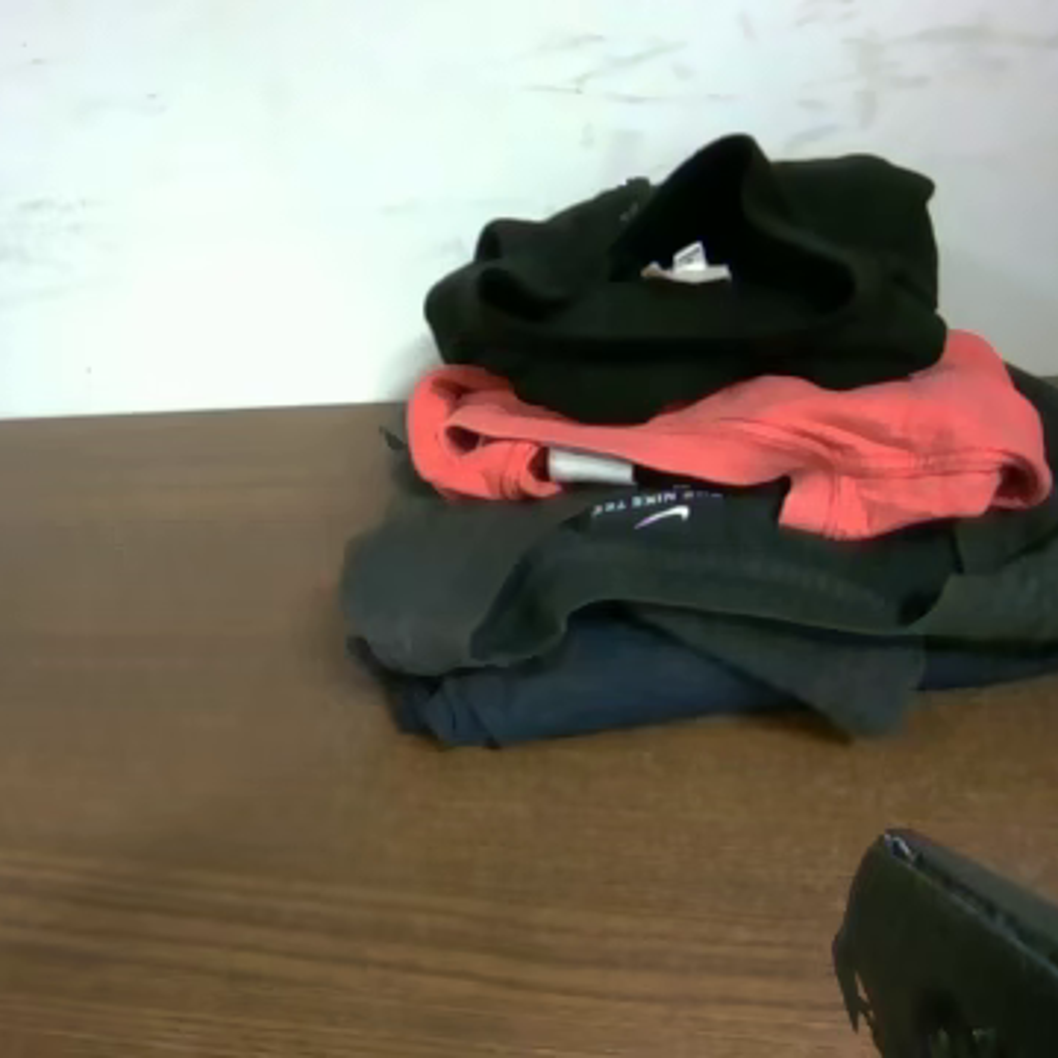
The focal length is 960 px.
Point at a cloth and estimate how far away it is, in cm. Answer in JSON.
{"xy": [900, 454], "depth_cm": 31.1}
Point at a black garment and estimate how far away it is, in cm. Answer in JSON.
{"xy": [612, 342], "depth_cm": 34.0}
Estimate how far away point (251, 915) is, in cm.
29.9
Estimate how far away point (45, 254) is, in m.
0.62
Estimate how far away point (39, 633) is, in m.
0.45
